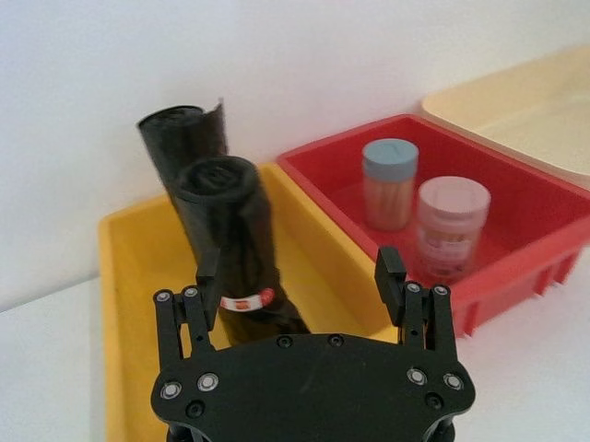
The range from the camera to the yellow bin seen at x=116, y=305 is 25.7 cm.
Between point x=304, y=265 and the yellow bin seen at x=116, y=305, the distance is 16.9 cm.
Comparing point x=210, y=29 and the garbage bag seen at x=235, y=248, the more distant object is point x=210, y=29.
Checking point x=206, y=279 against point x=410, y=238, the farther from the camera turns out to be point x=410, y=238.
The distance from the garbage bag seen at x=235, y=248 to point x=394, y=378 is 10.4 cm.
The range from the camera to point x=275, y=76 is 36.6 cm.
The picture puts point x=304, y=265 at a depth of 35.6 cm.
